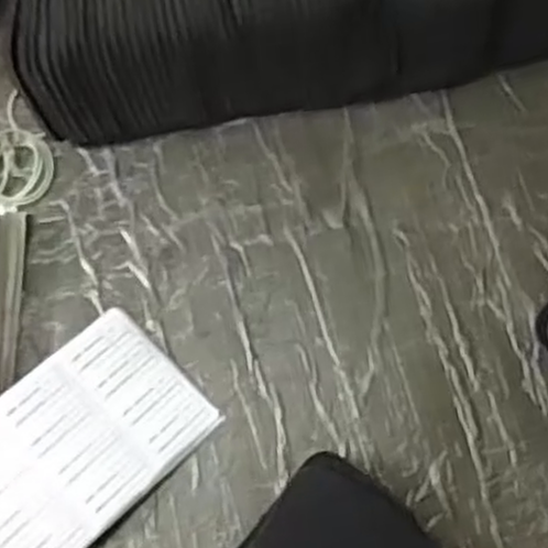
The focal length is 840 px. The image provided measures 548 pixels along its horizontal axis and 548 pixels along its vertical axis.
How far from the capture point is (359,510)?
0.395 meters

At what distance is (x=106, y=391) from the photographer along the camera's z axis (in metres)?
0.451

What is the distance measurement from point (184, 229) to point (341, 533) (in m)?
0.194

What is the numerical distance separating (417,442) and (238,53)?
0.226m

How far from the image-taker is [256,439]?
17.85 inches

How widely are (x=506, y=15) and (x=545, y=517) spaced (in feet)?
0.868

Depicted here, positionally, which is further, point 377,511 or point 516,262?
point 516,262

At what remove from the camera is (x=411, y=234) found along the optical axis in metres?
0.475

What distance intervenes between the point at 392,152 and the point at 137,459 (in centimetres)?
22.3

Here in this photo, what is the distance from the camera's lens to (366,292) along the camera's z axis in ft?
1.539

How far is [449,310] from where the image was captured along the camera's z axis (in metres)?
0.464

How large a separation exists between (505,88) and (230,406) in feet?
0.809

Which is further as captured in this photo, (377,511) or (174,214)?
(174,214)

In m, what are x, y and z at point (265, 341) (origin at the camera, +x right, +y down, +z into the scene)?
(-0.004, 0.037, 0.467)

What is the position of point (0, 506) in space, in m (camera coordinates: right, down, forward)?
(-0.135, 0.115, 0.426)

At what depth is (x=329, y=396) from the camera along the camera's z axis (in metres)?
0.456

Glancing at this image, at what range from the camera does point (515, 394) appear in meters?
0.449

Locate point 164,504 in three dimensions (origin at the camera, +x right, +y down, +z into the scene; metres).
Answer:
(-0.057, 0.120, 0.447)

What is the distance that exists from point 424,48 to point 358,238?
0.110 meters

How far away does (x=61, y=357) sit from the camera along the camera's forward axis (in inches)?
17.96

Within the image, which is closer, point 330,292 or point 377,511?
point 377,511
